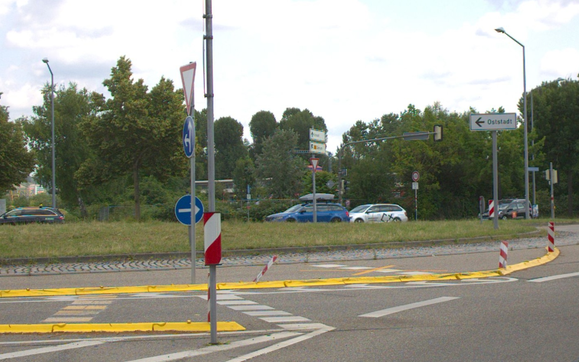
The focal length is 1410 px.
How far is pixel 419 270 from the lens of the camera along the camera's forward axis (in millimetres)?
23672

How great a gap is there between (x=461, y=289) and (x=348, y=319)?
15.2ft

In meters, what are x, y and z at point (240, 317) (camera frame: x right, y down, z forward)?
(-0.55, 1.53, 16.03)

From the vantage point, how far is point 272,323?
15.4 meters

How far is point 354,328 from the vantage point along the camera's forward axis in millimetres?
14832

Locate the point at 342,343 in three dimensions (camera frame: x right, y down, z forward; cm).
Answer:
(51, 156, 1362)

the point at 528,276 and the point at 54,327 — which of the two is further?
the point at 528,276

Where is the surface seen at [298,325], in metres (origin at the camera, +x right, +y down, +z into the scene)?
(0.09, 1.53, 15.01)

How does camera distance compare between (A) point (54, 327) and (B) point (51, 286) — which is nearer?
(A) point (54, 327)

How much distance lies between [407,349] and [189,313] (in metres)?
3.98

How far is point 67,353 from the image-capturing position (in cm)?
1283

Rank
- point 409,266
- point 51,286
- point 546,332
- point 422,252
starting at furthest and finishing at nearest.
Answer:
1. point 422,252
2. point 409,266
3. point 51,286
4. point 546,332

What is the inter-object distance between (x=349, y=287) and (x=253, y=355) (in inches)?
303

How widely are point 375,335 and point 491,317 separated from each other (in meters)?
2.30

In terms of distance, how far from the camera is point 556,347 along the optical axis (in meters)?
13.4

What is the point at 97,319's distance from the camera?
15.9 meters

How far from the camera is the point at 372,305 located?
57.1 ft

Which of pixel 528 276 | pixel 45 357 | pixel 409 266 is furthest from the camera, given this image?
pixel 409 266

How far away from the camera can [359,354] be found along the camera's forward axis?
12.8 meters

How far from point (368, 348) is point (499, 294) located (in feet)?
20.5

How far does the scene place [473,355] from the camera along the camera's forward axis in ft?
41.8

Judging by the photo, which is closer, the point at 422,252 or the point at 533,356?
the point at 533,356

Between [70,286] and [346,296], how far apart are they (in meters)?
4.43
